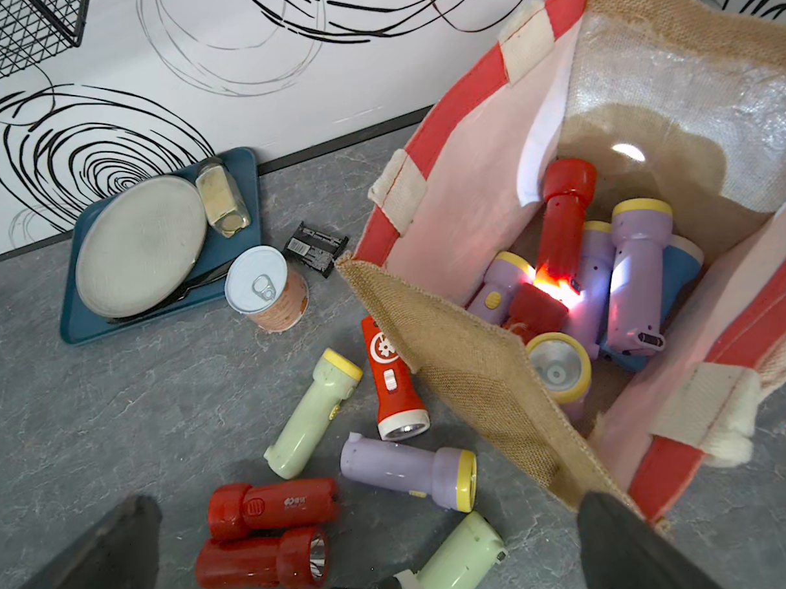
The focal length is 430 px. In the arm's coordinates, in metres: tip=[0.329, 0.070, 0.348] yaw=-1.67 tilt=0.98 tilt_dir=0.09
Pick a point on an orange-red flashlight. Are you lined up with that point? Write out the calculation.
Orange-red flashlight: pixel (391, 380)
Where the gripper would land if it went straight down: (470, 517)
Error right in the picture ≈ -0.063 m
Error up in the picture ≈ 0.106 m
Picture right, in the arm's axes = (cos(yaw), sin(yaw)) = (cos(-1.67), sin(-1.67)) = (-0.099, -0.995)
Picture up, in the arm's axes = (-sin(yaw), cos(yaw)) = (0.995, -0.099)
Move = error right × picture right + error up × picture up = -0.063 × (-0.099, -0.995) + 0.106 × (0.995, -0.099) = (0.112, 0.052) m
New position = tip + move = (0.329, 0.070) + (0.112, 0.052) = (0.441, 0.122) m
Distance to move = √(0.112² + 0.052²) = 0.123 m
Lined up (within 0.02 m)? 0.123 ≥ 0.02, so no
